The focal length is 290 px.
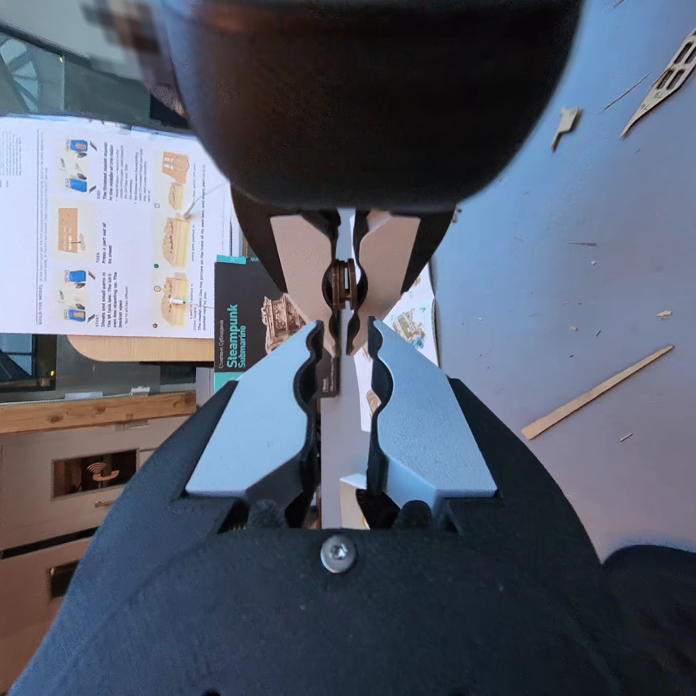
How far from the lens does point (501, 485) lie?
6.4 centimetres

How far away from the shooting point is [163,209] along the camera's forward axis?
425 mm

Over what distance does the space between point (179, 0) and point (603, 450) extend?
26.5 centimetres

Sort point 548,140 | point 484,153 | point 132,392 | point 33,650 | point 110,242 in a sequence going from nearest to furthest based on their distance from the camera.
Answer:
point 484,153
point 548,140
point 110,242
point 132,392
point 33,650

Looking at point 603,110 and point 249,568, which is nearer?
point 249,568

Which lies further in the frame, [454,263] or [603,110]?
[454,263]

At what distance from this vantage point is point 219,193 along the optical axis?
439 millimetres

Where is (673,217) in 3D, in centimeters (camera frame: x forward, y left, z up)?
(16.5, -18.2, 7.3)

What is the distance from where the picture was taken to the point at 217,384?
39.3 cm

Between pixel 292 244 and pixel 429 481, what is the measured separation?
11.0cm

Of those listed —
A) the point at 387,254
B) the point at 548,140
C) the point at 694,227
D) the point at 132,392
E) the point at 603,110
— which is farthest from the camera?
the point at 132,392

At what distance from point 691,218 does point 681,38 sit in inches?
3.94

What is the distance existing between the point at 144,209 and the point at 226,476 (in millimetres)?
495

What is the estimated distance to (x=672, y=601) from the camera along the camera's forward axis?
6.00 inches

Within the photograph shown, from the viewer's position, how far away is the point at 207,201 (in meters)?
0.437

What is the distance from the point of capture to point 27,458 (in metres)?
3.296

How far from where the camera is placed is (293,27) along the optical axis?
32 mm

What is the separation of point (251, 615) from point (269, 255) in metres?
0.125

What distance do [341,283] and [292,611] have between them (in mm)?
128

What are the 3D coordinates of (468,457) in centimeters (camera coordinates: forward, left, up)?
(7.0, -2.9, -2.6)

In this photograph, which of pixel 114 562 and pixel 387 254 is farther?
pixel 387 254

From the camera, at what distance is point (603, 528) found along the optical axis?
19.0 centimetres

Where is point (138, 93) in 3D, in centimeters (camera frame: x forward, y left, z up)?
(340.0, 242.4, 295.5)
